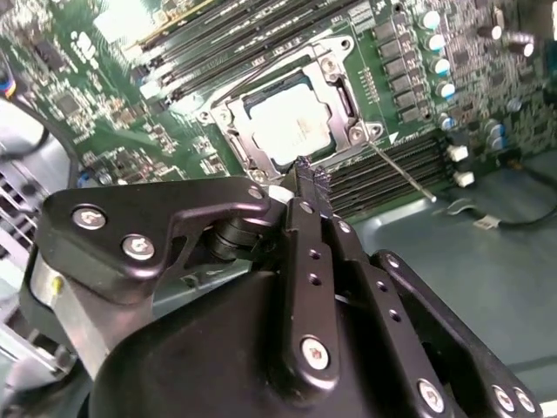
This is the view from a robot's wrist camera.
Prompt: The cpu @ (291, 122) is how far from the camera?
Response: That's 8.3 in.

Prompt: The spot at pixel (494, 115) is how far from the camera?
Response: That's 8.4 in.

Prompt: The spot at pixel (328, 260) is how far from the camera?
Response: That's 3.7 in.

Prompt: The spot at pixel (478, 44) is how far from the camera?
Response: That's 7.6 in.

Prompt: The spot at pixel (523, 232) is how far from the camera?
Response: That's 7.4 in.

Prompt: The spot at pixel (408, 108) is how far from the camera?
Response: That's 8.3 in.

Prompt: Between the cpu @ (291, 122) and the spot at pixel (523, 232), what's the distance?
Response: Roughly 5.7 in in a straight line.

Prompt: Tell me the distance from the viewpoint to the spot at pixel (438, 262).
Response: Around 7.9 in.

